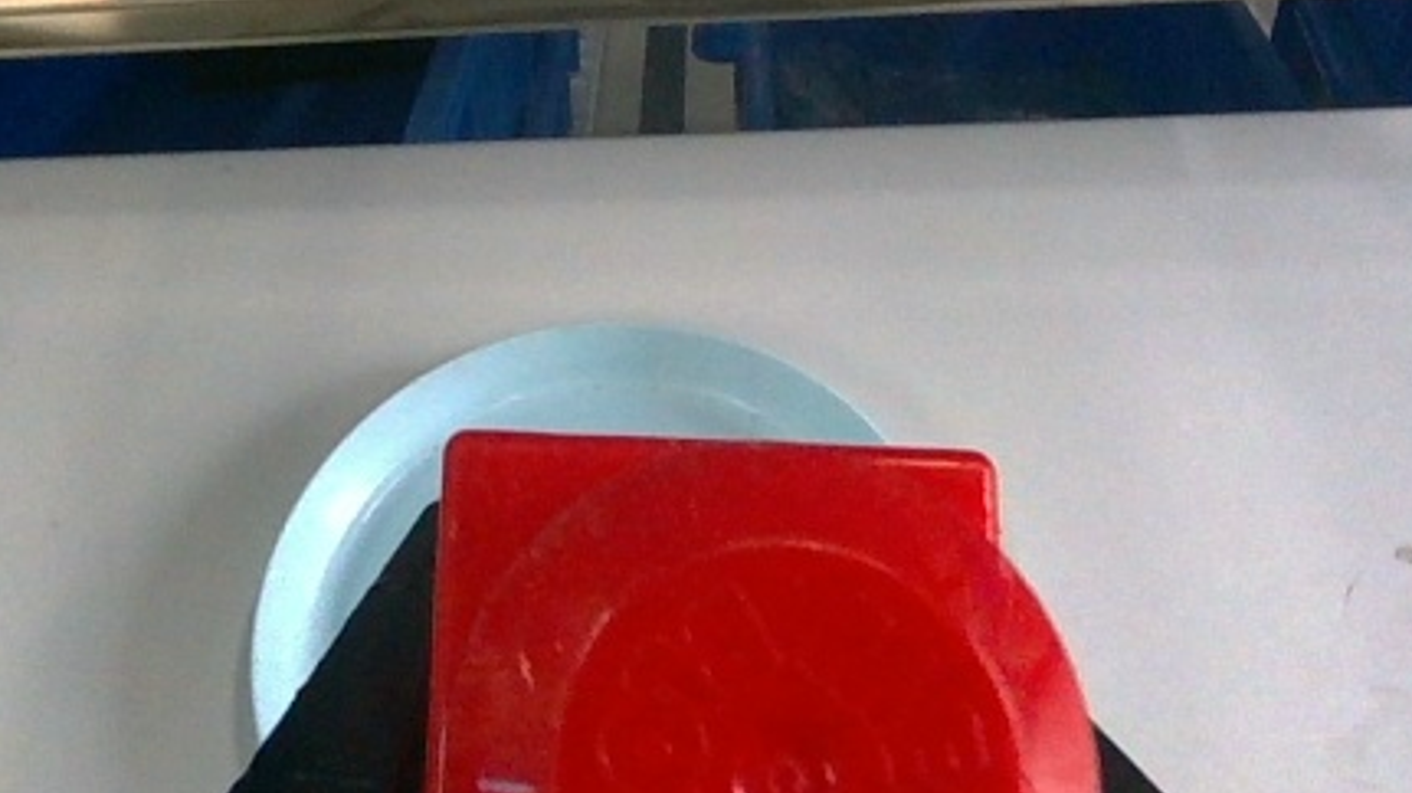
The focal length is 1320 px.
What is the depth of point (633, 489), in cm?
6.8
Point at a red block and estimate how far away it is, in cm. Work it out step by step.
Position in the image: (764, 752)
Opposite edges: (431, 722), (1092, 748)
Apparent size = √((1092 − 431)² + (748 − 722)²) = 662 px
Actual size ≈ 3.1 cm
Distance = focal length × actual size / apparent size = 1320 × 3.1 / 662 = 6.2 cm
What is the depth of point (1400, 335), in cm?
39.1
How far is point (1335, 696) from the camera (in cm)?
32.3
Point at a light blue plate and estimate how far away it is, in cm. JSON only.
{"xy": [561, 378], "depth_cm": 40.4}
